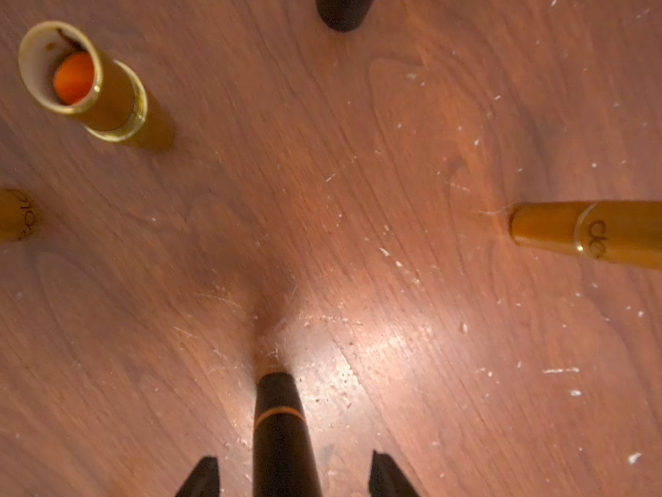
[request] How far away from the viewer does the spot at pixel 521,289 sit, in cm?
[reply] 16.7
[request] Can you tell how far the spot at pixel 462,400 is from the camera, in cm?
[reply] 16.9
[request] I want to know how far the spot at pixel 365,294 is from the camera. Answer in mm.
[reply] 152
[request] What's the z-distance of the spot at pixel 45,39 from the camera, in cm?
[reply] 7.0
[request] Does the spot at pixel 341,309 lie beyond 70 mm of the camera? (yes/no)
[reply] yes
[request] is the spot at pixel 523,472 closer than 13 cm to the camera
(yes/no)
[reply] no
